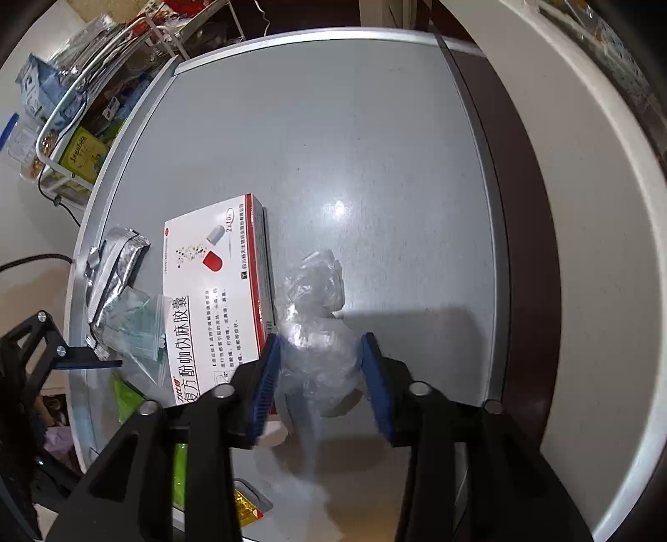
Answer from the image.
1. Locate the medicine box with one point. Format: JSON
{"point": [217, 292]}
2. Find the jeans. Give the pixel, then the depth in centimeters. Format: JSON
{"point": null, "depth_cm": null}
